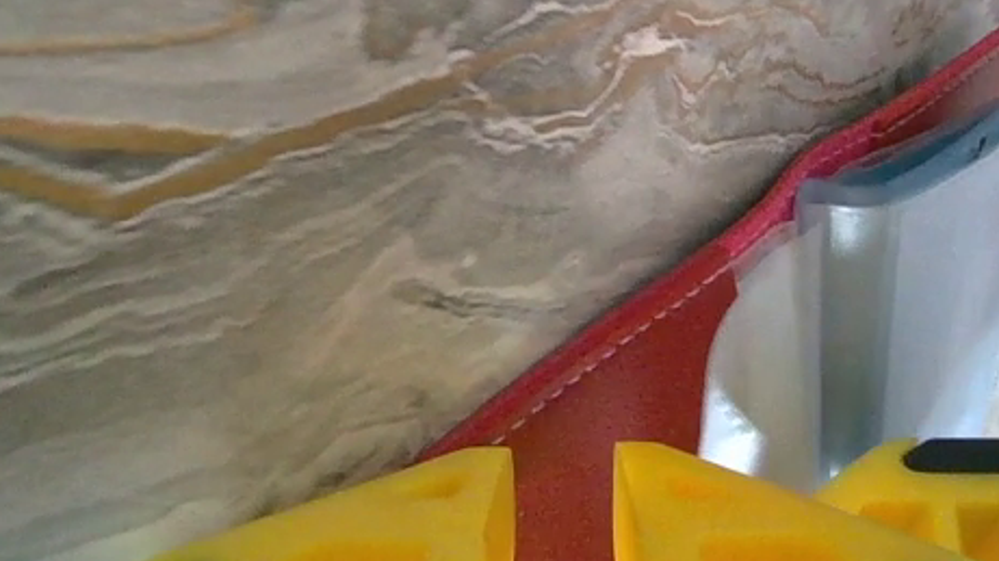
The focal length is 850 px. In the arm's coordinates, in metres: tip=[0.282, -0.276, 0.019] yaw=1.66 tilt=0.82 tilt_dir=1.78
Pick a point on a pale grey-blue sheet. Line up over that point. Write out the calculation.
Pale grey-blue sheet: at (926, 278)
Spot straight below the gripper: (521, 465)
Offset right in the picture ≈ 0.074 m
Offset up in the picture ≈ 0.001 m
Picture right, in the arm's axes = (cos(yaw), sin(yaw)) = (cos(1.66), sin(1.66)) = (-0.089, 0.996)
Picture up, in the arm's axes = (-sin(yaw), cos(yaw)) = (-0.996, -0.089)
Move = offset right × picture right + offset up × picture up = 0.074 × (-0.089, 0.996) + 0.001 × (-0.996, -0.089) = (-0.008, 0.074) m
Target = tip + move = (0.282, -0.276) + (-0.008, 0.074) = (0.274, -0.202) m
Length of the move = √((-0.008)² + 0.074²) = 0.074 m
Lined up before the move (within 0.02 m)? 0.074 ≥ 0.02, so no
